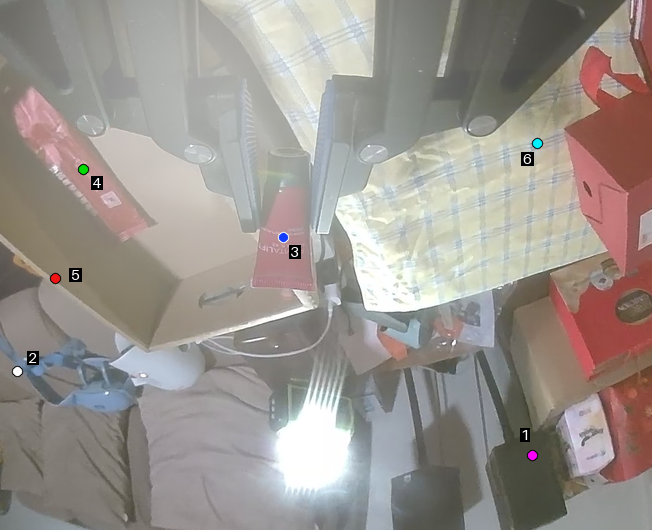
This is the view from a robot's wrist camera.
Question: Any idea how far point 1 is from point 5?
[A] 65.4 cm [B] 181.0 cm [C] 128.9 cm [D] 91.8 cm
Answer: D

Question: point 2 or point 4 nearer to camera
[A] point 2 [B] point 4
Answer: B

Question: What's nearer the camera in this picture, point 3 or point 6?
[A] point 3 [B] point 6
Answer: A

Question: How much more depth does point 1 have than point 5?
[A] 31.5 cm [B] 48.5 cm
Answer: A

